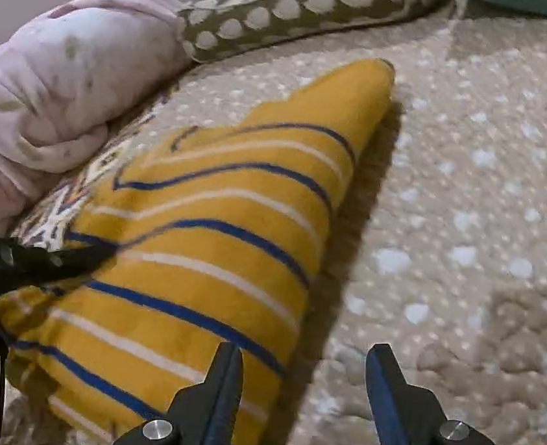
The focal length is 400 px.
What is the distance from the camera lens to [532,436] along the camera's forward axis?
0.367ft

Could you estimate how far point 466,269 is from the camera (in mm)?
180

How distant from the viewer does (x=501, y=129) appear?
24.4 centimetres

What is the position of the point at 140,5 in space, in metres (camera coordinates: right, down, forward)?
(-0.245, -0.390, 0.609)

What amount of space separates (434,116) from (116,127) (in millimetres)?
551

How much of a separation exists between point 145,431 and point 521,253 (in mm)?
184

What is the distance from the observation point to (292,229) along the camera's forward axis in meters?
0.187

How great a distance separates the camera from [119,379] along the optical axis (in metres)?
0.153

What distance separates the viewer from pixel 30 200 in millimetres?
551

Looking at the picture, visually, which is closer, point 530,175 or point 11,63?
point 530,175

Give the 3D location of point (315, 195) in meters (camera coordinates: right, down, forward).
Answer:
(0.021, -0.014, 0.201)

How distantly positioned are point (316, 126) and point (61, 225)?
13.95 inches

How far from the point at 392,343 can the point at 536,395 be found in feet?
0.233

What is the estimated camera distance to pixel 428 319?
17.0 centimetres

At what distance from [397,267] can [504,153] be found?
4.50 inches

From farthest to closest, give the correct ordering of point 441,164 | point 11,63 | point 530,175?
point 11,63 → point 441,164 → point 530,175

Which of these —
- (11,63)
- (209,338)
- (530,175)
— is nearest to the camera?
(209,338)

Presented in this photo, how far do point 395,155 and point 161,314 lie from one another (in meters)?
0.191

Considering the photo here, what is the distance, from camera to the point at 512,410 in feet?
0.404

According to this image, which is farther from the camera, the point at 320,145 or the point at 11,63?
the point at 11,63

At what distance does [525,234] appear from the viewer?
17.8 centimetres

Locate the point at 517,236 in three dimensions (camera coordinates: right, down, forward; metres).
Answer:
(0.128, 0.006, 0.180)

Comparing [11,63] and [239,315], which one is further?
[11,63]
